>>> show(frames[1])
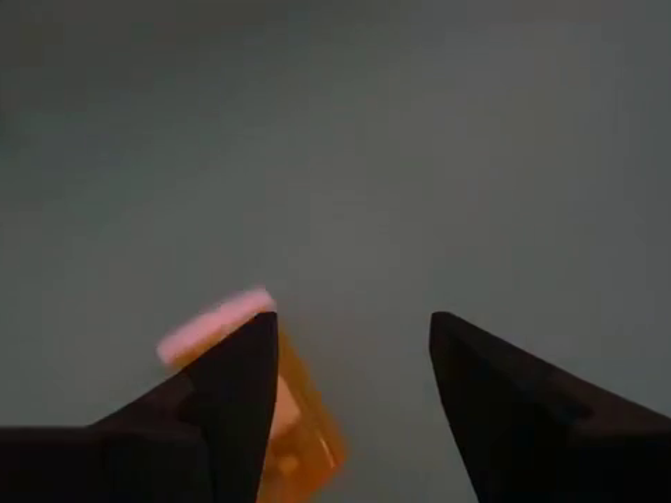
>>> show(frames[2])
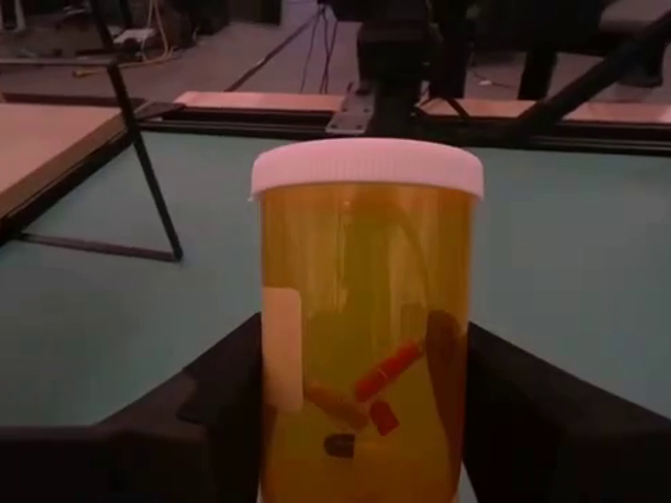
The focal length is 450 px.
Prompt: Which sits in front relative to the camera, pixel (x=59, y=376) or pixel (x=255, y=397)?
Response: Pixel (x=255, y=397).

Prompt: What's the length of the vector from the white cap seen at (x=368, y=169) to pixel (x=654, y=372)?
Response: 312 mm.

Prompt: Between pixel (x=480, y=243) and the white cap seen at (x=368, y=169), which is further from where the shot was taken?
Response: Pixel (x=480, y=243).

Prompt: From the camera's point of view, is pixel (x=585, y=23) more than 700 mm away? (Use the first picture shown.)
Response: Nope.

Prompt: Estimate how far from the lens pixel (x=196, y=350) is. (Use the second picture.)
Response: 331 mm.

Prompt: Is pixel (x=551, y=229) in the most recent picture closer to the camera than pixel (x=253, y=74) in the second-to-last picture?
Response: Nope.

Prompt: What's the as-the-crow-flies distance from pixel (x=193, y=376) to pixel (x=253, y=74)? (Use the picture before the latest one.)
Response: 204 mm.

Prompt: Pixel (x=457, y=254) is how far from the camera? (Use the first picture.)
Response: 234 mm.

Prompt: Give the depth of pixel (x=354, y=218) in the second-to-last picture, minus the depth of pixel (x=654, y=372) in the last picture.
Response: -71 mm.

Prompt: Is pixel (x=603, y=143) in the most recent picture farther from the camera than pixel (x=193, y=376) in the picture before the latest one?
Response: Yep.

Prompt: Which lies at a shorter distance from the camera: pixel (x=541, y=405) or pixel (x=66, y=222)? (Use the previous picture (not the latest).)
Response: Pixel (x=541, y=405).

